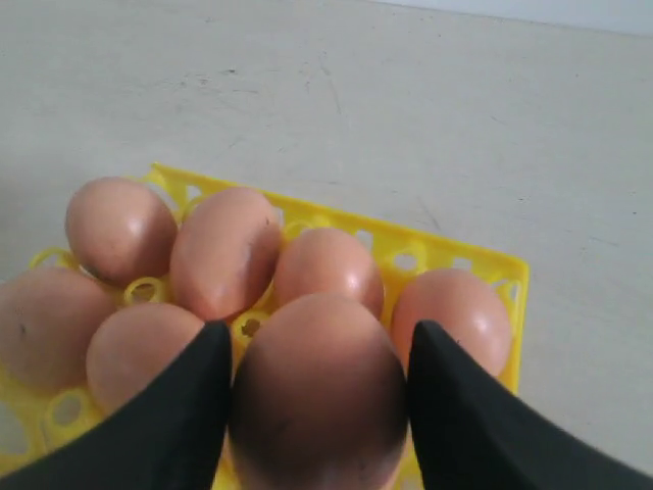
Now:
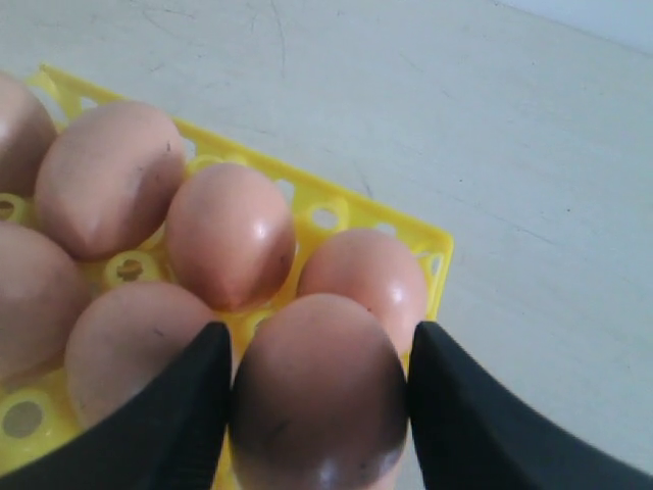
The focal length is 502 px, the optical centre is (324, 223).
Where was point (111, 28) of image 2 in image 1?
[192, 115]
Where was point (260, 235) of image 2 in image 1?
[353, 285]
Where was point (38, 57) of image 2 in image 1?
[139, 152]
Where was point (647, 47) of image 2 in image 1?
out of view
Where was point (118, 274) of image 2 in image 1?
[243, 332]
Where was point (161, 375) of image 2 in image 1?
on the gripper
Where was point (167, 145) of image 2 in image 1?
[266, 220]
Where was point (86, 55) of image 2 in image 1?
[176, 143]
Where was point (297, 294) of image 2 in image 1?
[390, 330]
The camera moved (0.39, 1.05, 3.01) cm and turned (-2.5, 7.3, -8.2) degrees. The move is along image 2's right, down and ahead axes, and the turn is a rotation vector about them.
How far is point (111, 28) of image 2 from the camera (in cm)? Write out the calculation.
Match in image 1: (192, 115)
Lens distortion: small
With the camera's turn undone = (192, 115) rotated by (2.5, -7.3, 8.2) degrees = (139, 63)
Shift in y = 63 − 28 = 35 px
Pixels from centre = 63 − 223 = -160 px
Depth = (focal length × move down − pixels from centre × move ahead) / shift = (502 × 1.05 − (-160) × 3.01) / 35 = (527.1 − (-481.6)) / 35 = 1008.7 / 35 = 28.8 cm
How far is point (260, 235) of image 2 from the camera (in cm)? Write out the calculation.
Match in image 1: (353, 285)
Lens distortion: small
With the camera's turn undone = (353, 285) rotated by (2.5, -7.3, 8.2) degrees = (282, 262)
Shift in y = 262 − 235 = 27 px
Pixels from centre = 262 − 223 = 39 px
Depth = (focal length × move down − pixels from centre × move ahead) / shift = (502 × 1.05 − 39 × 3.01) / 27 = (527.1 − 117.39) / 27 = 409.71 / 27 = 15.2 cm
